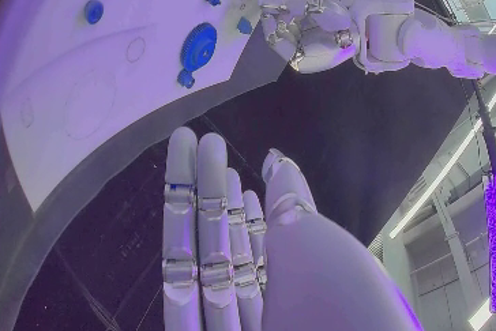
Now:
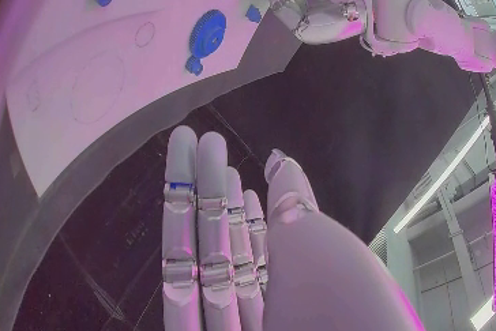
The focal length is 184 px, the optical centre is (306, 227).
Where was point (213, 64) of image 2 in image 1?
[205, 77]
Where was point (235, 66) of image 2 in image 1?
[226, 78]
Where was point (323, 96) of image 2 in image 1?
[316, 104]
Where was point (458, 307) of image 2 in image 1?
[456, 309]
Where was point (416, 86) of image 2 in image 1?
[408, 92]
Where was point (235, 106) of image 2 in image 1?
[228, 117]
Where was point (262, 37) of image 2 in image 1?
[253, 49]
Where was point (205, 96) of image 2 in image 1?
[197, 108]
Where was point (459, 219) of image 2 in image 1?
[455, 222]
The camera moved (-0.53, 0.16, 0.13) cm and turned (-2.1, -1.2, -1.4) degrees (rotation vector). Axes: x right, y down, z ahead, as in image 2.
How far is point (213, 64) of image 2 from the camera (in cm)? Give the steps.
In image 1: (205, 77)
Lens distortion: too large to triangulate
Estimated depth ≈ 25.1 cm
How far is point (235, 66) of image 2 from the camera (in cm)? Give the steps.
In image 1: (226, 78)
Lens distortion: too large to triangulate
Estimated depth ≈ 32.4 cm
